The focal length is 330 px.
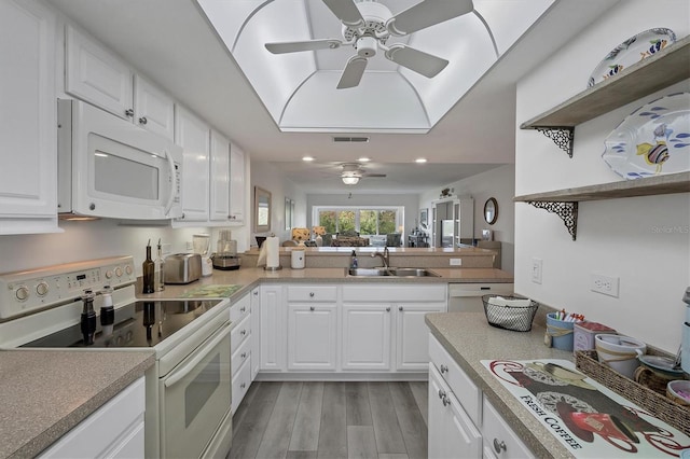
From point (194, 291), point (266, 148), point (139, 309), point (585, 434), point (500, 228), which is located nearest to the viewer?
point (585, 434)

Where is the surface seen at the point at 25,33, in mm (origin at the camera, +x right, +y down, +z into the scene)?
(-1048, -642, 1082)

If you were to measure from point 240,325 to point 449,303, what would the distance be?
5.34 ft

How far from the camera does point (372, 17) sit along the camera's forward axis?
1348 millimetres

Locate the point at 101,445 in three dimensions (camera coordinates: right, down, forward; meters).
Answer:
(-0.67, 0.60, 0.91)

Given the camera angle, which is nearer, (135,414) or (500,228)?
(135,414)

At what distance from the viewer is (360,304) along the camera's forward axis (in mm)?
2721

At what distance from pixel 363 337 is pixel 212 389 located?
135 cm

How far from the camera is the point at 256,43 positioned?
6.18ft

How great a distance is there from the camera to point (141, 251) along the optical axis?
2.24 meters

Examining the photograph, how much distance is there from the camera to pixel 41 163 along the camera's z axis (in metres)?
1.13

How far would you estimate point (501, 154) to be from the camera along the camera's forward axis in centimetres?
362

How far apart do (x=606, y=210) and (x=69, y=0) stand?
2.13m

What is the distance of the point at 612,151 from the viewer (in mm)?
1115

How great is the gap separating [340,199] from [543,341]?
10070 millimetres

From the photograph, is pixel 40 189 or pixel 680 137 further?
pixel 40 189

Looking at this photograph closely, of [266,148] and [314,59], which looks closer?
[314,59]

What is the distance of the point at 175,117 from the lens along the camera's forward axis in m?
2.08

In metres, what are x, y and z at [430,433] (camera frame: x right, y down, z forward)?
(0.41, 0.97, 1.57)

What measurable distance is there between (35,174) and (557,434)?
1.69 meters

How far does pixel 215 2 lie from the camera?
54.2 inches

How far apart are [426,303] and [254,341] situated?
141 centimetres

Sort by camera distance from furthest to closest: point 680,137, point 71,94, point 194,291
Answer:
point 194,291, point 71,94, point 680,137
